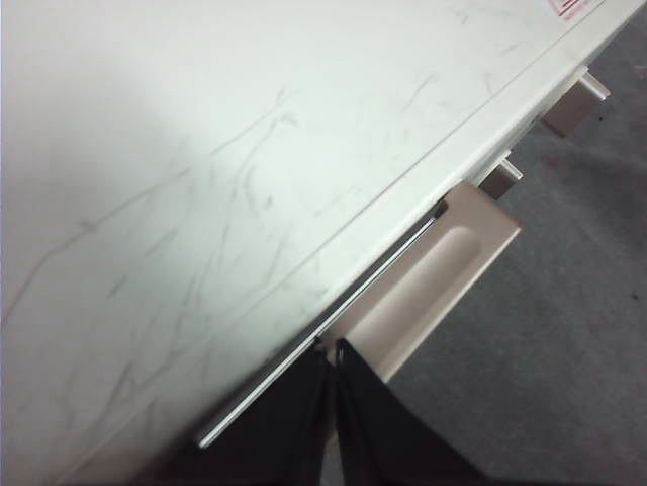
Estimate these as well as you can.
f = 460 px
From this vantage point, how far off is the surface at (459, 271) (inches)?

5.8 in.

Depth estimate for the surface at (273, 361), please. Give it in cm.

11.5 cm.

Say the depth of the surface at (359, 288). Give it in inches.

5.3 in.

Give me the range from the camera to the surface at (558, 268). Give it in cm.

38.1 cm.

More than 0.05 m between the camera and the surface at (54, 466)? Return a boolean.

True

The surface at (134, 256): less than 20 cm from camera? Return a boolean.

True

